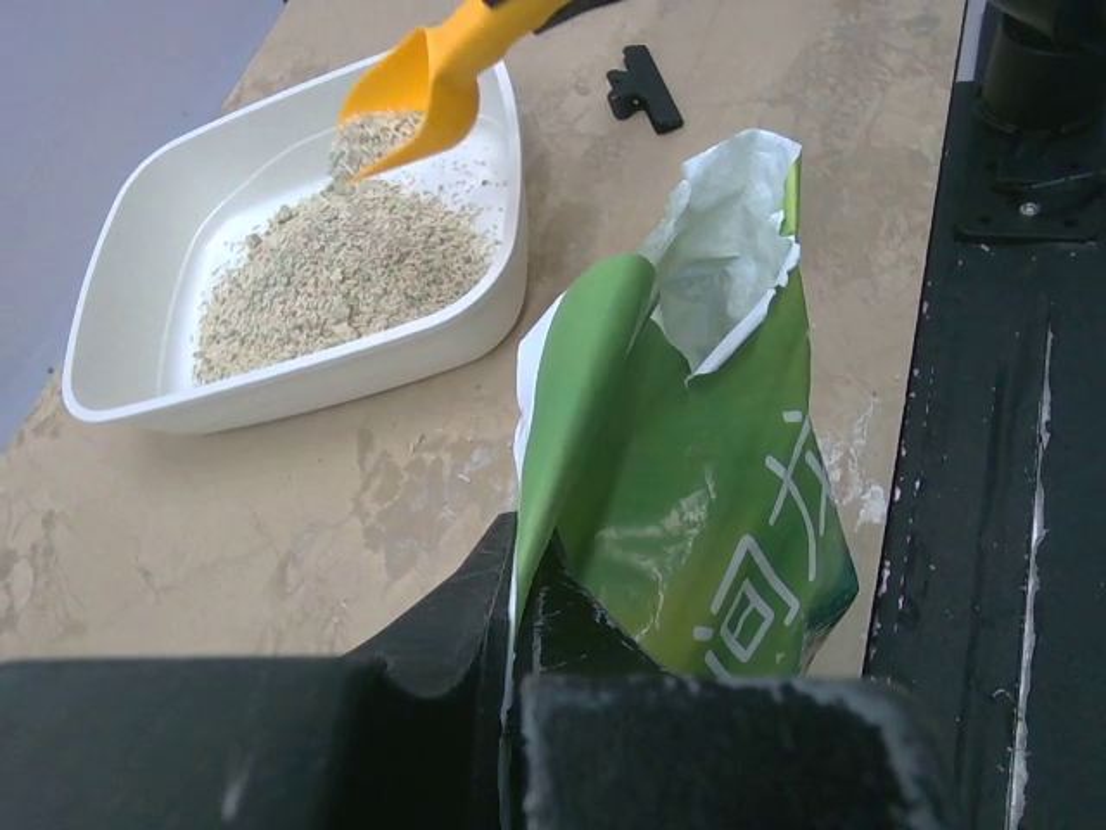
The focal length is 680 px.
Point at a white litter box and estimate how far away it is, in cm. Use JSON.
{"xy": [182, 215], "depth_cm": 58.6}
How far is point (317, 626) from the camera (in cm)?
41.7
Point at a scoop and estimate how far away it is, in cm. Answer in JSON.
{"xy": [427, 76], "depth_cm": 34.5}
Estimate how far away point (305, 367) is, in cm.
40.0
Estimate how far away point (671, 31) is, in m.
0.546
